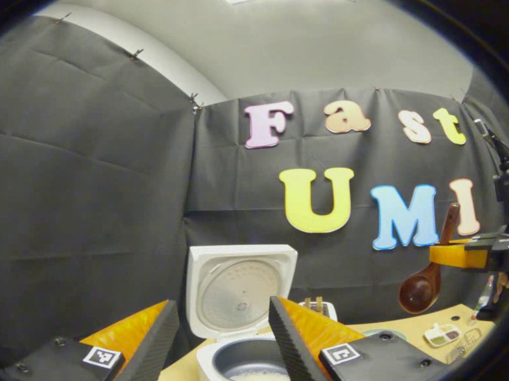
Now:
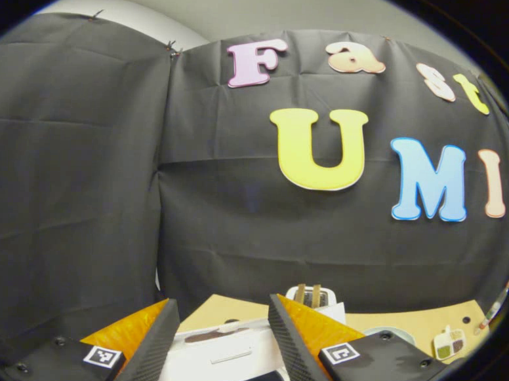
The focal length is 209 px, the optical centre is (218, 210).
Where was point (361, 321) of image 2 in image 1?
[356, 329]
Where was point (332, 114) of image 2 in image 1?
[326, 173]
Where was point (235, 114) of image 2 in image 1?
[251, 172]
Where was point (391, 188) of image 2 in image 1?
[372, 226]
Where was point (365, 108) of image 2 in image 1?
[352, 164]
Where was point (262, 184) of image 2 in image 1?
[272, 230]
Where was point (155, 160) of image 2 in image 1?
[183, 207]
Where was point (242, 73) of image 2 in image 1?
[257, 135]
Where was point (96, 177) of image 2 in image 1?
[137, 217]
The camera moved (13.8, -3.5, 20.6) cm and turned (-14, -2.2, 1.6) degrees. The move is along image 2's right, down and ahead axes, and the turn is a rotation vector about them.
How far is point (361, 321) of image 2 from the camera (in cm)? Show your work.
In image 1: (356, 329)
Lens distortion: too large to triangulate
Estimated depth ≈ 51.4 cm
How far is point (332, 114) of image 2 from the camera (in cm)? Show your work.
In image 1: (326, 173)
Lens distortion: too large to triangulate
Estimated depth ≈ 60.1 cm
